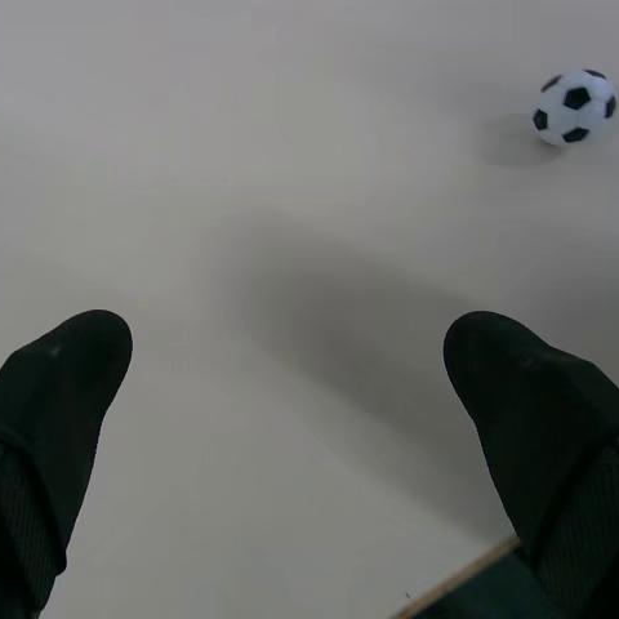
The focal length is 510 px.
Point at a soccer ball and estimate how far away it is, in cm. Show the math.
Pixel: (577, 103)
Edge pixels: (563, 75), (585, 140)
Size in the image = sqrt((585 - 563)^2 + (140 - 75)^2) = 69 px
True size ≈ 2.3 cm
Distance = focal length * true size / size in the image = 510 * 2.3 / 69 = 17.0 cm
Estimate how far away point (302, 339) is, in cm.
15.4
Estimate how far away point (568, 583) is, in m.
0.066
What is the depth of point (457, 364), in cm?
10.0
